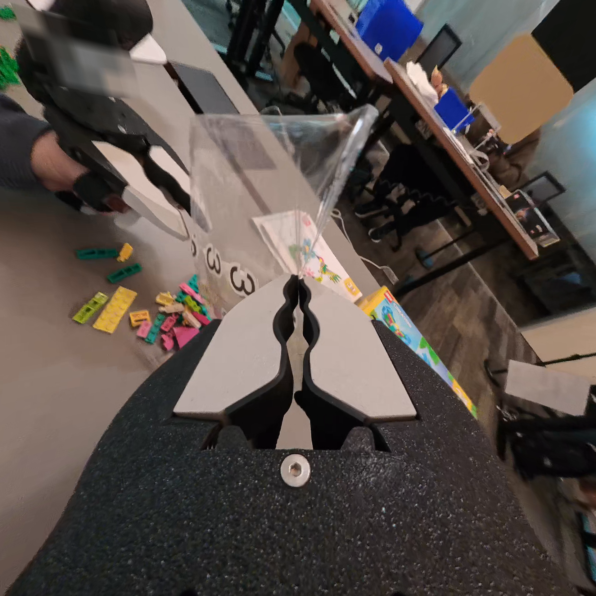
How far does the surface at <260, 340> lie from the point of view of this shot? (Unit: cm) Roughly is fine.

About 8 cm

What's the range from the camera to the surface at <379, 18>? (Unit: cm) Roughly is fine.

About 142 cm

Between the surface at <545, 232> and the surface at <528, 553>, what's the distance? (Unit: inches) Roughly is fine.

About 70 in

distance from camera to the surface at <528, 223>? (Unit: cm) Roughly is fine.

About 133 cm

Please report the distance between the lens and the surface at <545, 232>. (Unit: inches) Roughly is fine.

About 50 in

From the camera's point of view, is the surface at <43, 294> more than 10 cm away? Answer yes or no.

Yes

